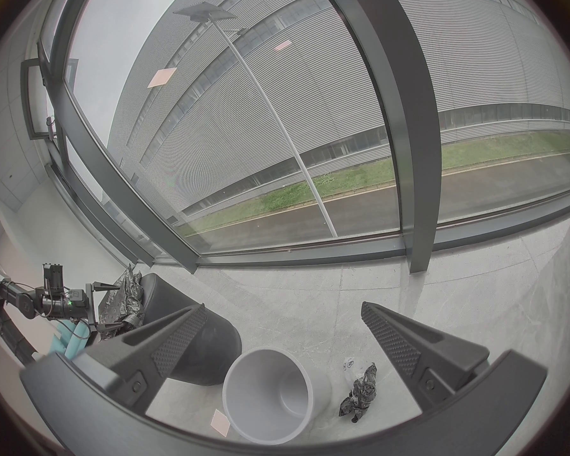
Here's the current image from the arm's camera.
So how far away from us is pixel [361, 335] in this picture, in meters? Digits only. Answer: 0.446
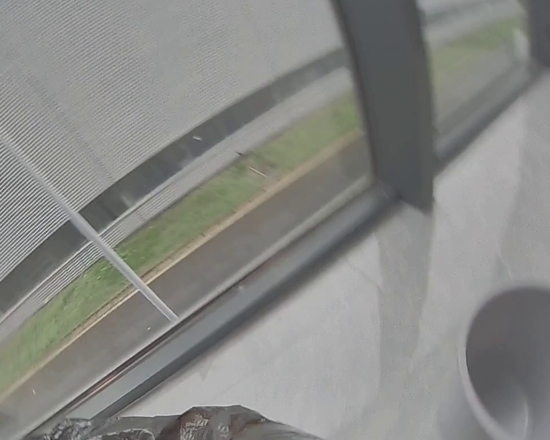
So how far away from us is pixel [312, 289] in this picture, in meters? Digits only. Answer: 0.709
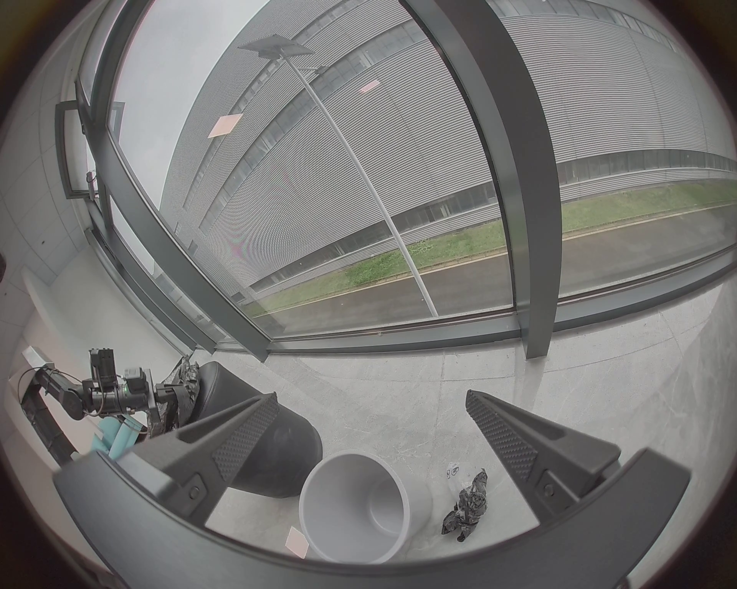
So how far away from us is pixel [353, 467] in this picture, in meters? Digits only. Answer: 0.343
